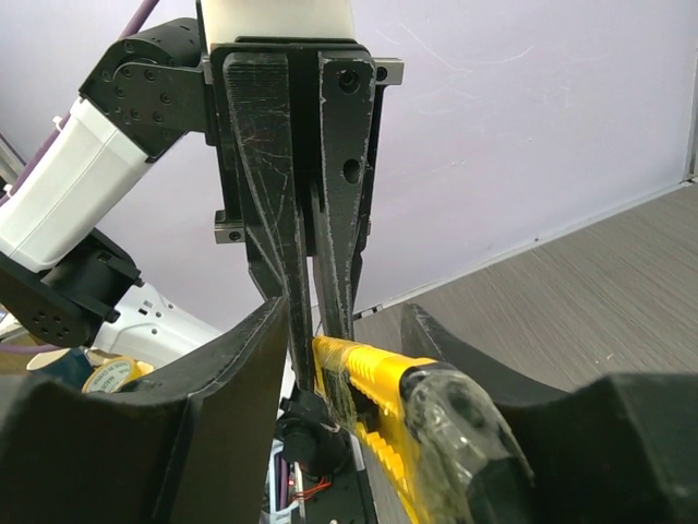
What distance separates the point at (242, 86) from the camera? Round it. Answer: 14 centimetres
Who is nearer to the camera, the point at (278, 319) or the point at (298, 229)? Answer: the point at (278, 319)
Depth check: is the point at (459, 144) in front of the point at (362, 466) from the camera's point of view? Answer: nope
